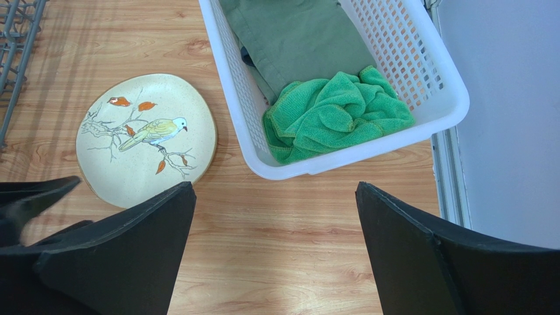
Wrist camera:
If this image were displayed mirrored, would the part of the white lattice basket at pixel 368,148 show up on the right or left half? Left.
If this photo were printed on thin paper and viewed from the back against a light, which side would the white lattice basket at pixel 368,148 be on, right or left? Left.
